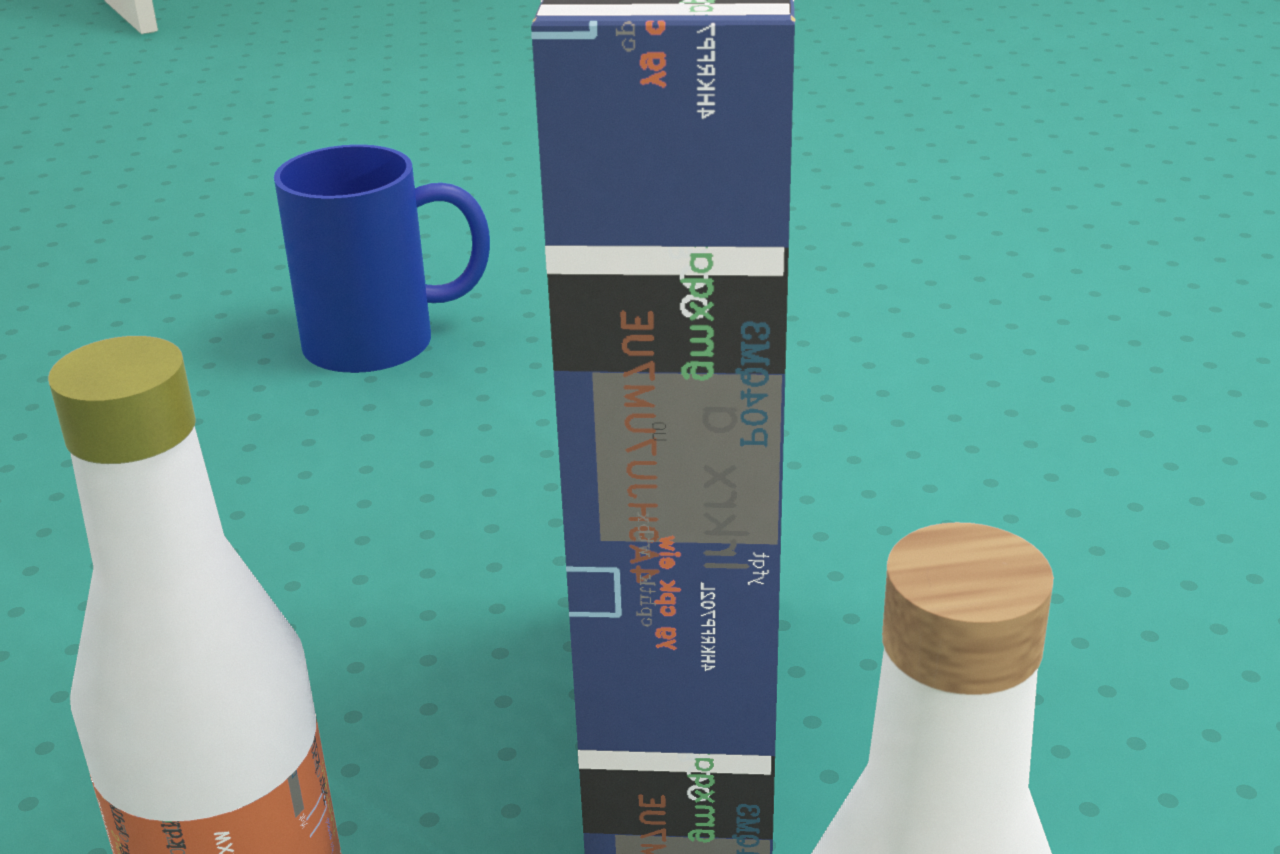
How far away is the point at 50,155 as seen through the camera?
42.91 inches

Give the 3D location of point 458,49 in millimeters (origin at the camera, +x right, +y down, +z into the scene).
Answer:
(-147, -306, 1262)

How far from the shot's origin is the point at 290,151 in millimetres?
1084

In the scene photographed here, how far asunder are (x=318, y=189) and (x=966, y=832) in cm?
61.3

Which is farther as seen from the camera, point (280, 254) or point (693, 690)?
point (280, 254)

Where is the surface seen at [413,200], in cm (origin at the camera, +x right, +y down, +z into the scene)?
(-11.7, -11.7, 80.0)

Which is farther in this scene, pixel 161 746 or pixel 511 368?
pixel 511 368

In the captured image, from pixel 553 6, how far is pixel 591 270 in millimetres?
62

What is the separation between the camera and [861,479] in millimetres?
722

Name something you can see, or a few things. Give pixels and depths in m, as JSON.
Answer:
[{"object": "bottle", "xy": [179, 632], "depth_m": 0.378}]

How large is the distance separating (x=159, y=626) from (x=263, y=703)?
0.034 m

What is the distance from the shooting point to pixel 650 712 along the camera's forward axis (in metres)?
0.444

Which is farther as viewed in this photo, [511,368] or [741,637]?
[511,368]

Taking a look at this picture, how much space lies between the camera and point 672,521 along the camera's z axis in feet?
1.339

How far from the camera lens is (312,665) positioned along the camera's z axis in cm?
62.1

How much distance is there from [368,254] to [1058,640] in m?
0.386

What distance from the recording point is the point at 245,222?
3.231 feet

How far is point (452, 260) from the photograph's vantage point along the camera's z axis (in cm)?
93.0
